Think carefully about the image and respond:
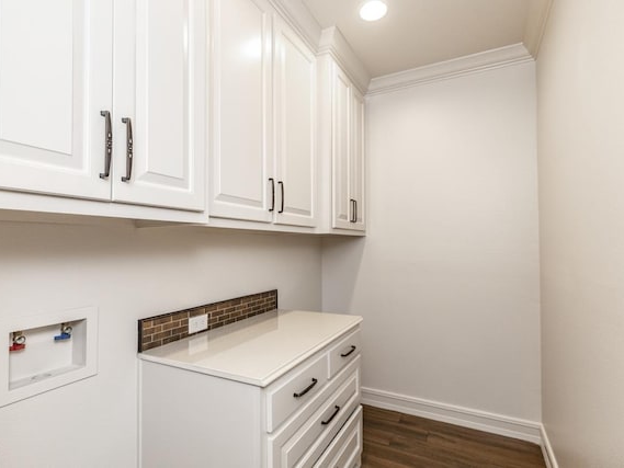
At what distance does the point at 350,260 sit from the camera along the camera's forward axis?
2.71 meters

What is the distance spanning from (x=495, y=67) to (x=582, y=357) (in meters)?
1.88

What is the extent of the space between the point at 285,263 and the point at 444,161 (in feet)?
4.40

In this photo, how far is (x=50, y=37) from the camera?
0.71m

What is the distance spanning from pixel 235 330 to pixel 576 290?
4.81ft

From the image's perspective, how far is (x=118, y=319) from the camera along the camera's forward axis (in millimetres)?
1209

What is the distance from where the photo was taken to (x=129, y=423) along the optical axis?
123 centimetres

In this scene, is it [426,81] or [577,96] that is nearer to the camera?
[577,96]

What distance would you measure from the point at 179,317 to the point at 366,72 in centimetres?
211

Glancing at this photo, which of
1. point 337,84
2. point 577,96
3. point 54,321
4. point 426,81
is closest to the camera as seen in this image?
point 54,321

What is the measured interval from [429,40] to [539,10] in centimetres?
57

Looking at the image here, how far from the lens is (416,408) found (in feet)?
8.04

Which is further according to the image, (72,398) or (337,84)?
(337,84)

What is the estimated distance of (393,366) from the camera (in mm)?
2547

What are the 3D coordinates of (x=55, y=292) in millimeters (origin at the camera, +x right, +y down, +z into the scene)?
(-790, 179, 1027)

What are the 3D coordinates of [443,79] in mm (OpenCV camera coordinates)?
(943, -1111, 2409)

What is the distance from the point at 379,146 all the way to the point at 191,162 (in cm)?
186

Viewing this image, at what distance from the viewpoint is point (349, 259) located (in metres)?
2.71

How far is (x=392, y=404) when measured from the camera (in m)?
2.53

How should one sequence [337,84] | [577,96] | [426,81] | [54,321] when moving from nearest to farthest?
[54,321] < [577,96] < [337,84] < [426,81]

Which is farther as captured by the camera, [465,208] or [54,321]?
[465,208]

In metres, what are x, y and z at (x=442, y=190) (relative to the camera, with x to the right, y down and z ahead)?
(0.93, -0.31, 2.40)

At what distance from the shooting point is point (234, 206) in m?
1.30
